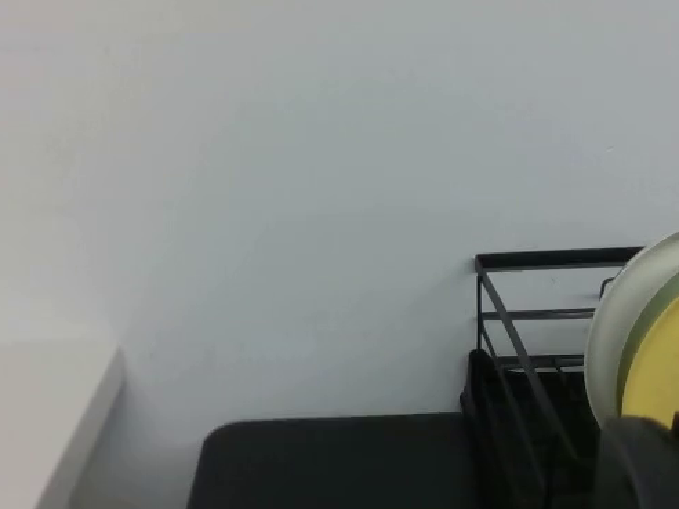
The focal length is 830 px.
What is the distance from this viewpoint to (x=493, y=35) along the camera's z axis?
64.7 cm

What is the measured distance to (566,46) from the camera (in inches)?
25.53

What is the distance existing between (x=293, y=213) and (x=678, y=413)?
33.3cm

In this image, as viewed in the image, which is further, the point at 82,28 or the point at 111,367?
the point at 111,367

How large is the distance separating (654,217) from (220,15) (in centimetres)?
38.7

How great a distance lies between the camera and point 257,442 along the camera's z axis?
0.70 metres

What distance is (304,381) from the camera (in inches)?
29.58

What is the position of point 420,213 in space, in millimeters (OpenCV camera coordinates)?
(67, -35, 696)

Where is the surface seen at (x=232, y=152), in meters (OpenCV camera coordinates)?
(-0.087, -0.084, 0.682)

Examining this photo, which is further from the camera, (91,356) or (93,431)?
(91,356)

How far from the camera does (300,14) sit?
644 millimetres

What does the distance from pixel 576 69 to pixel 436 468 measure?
331 millimetres

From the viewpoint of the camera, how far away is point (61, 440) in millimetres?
618

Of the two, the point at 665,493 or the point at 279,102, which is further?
the point at 279,102

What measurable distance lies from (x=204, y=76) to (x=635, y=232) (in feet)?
1.23

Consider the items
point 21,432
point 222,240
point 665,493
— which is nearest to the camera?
point 665,493

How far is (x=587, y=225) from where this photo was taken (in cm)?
69.7

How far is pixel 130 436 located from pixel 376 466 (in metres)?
0.25

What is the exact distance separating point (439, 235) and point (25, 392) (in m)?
0.37

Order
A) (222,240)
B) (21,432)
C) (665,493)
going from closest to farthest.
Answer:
(665,493), (21,432), (222,240)

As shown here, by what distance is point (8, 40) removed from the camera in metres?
0.66

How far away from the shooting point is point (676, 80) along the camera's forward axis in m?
0.66

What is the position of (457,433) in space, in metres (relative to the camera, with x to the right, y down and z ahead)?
(0.100, 0.152, 0.703)
